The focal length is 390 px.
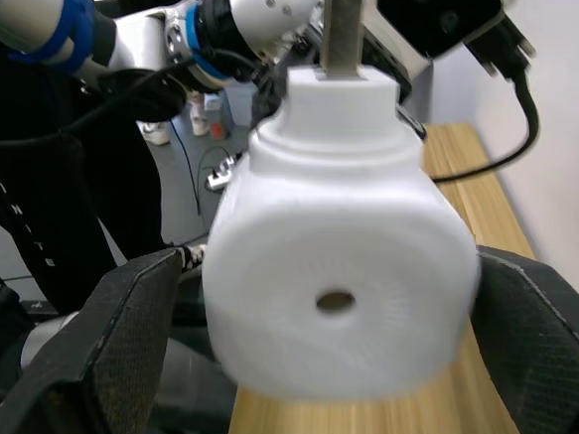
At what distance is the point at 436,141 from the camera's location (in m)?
0.587

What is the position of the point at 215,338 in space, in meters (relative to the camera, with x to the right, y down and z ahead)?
(-0.018, 0.029, 0.093)

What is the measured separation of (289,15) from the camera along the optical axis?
0.271 m

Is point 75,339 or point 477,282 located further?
point 477,282

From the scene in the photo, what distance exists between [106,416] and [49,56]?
29.5cm

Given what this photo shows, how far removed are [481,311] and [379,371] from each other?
0.090ft

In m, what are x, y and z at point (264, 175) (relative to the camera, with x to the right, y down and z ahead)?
(-0.005, -0.009, 0.083)

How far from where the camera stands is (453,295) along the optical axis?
8.4 centimetres

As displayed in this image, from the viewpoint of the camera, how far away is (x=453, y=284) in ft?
0.270

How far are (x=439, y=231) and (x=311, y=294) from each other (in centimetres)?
3.0

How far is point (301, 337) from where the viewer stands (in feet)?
0.296

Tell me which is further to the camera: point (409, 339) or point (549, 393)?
point (409, 339)

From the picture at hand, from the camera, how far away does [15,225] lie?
613 millimetres

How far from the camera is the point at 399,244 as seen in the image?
0.077 metres

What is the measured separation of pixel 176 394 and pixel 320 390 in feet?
1.324

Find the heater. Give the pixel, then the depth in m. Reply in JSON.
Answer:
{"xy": [340, 279], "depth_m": 0.084}

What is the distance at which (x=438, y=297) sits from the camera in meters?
0.084

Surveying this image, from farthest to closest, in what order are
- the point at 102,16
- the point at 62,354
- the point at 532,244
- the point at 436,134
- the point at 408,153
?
1. the point at 436,134
2. the point at 532,244
3. the point at 102,16
4. the point at 408,153
5. the point at 62,354
